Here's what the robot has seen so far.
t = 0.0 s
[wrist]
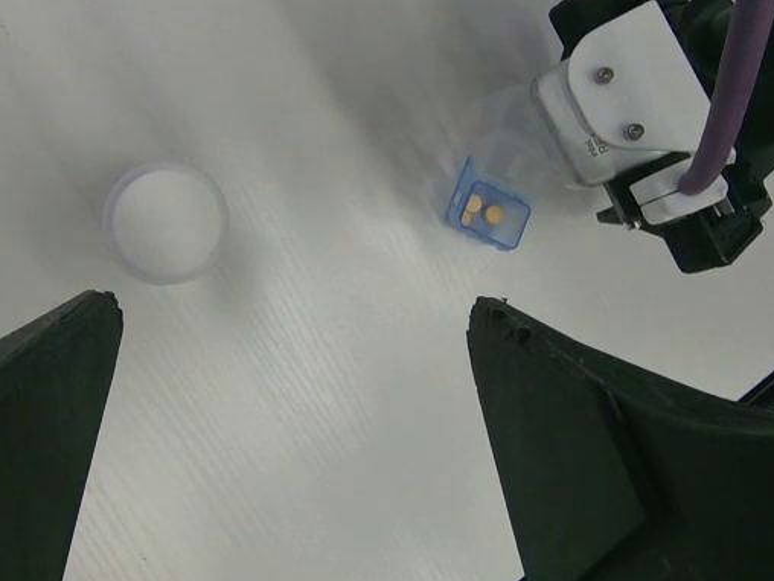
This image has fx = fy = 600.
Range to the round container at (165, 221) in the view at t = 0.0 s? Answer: 21cm
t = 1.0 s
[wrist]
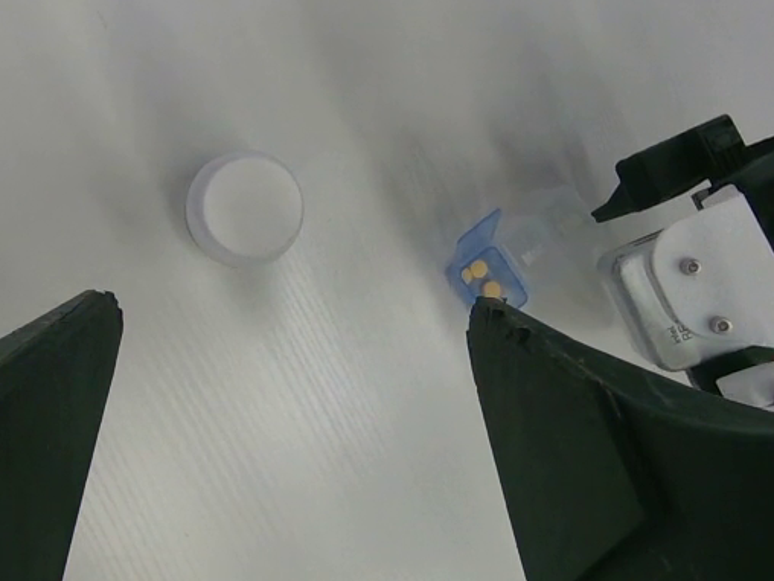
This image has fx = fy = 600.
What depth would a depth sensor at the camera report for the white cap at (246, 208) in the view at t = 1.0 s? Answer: 23cm
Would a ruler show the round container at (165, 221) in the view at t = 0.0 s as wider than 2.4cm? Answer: Yes
